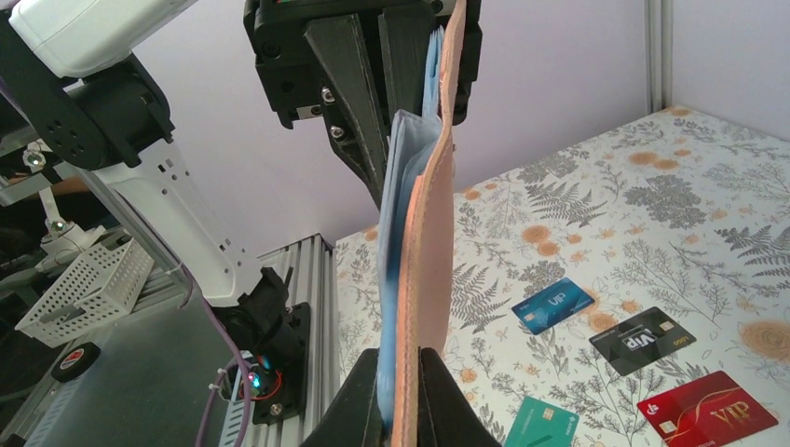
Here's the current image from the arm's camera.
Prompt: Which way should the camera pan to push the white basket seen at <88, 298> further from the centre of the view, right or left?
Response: right

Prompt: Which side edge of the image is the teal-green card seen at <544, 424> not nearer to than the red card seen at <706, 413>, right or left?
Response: right

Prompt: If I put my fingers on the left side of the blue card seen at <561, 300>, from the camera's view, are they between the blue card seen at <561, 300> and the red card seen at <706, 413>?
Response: no

